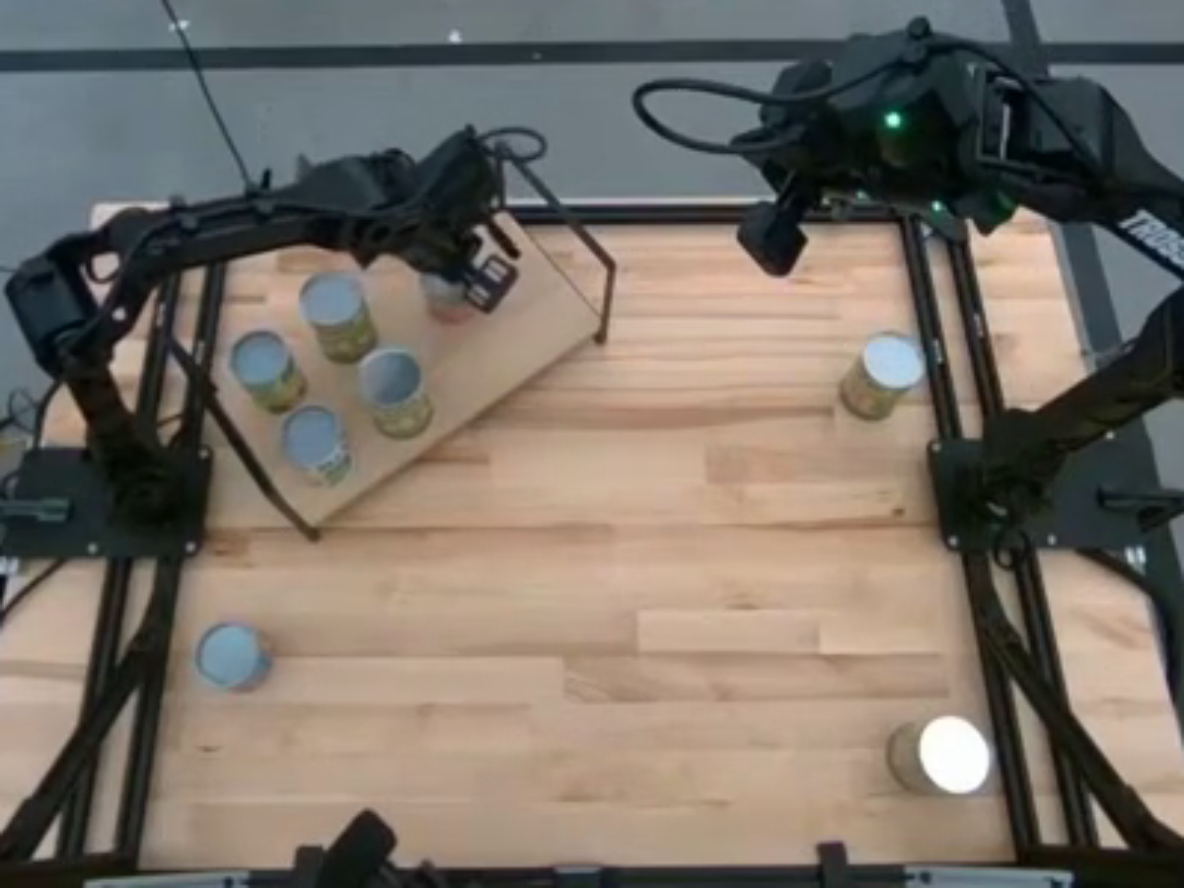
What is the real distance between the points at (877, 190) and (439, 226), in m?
0.43
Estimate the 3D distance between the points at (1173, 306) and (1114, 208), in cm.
19.4
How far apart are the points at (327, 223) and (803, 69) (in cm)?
39.3
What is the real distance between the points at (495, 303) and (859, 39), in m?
0.43
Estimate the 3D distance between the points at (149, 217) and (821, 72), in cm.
49.4
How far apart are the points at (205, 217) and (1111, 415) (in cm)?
75.9
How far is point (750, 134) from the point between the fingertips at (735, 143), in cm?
2.1
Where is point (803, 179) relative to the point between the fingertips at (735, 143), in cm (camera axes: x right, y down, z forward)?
3.6, 4.1, -7.1
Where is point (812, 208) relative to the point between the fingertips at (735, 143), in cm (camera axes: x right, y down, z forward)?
4.6, 6.1, -5.7
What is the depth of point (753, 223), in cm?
65.2
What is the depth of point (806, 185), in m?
0.67
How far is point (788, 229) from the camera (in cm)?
66.1
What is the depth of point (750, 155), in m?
0.71
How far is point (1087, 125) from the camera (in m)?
0.54
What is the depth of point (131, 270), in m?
0.69
